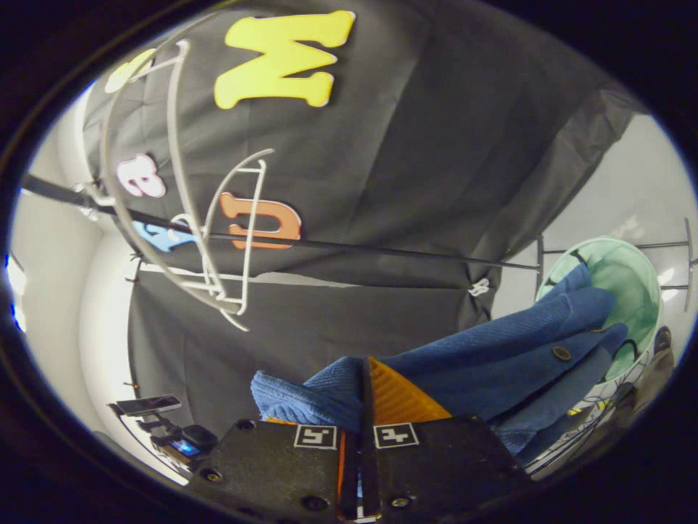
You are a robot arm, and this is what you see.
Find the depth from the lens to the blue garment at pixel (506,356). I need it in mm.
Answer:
about 153 millimeters
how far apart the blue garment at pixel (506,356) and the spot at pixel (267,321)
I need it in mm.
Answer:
about 1029 millimeters
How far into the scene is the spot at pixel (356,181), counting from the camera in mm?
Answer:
about 659 millimeters
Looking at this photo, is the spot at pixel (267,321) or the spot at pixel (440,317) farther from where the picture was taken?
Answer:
the spot at pixel (440,317)
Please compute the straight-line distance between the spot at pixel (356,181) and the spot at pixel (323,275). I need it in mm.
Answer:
about 519 millimeters
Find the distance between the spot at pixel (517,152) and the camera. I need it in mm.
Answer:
about 567 millimeters
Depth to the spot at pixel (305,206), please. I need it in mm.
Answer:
about 716 millimeters
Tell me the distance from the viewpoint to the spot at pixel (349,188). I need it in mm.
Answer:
about 677 millimeters
